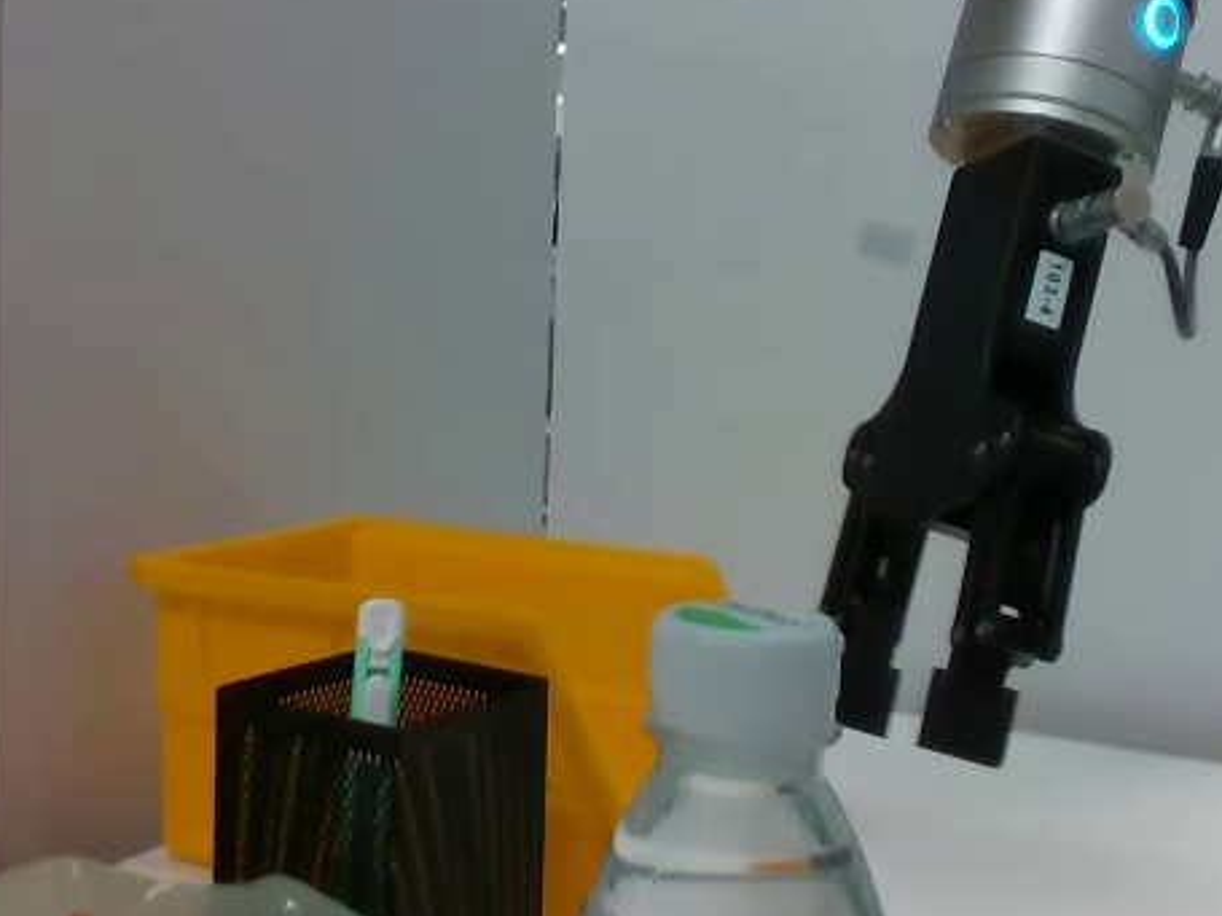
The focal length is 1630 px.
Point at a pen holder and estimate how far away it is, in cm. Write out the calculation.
Position in the image: (412, 823)
Opposite edges: (217, 827), (544, 835)
Apparent span = √((544 - 217)² + (835 - 827)²) = 327 px
Real span ≈ 9.7 cm
Depth = focal length × real span / apparent span = 1630 × 9.7 / 327 = 48.4 cm
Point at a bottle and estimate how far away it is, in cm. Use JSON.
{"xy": [734, 903], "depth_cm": 25.7}
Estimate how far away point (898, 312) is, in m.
0.916
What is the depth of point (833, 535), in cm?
93.4
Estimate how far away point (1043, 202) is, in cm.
44.0
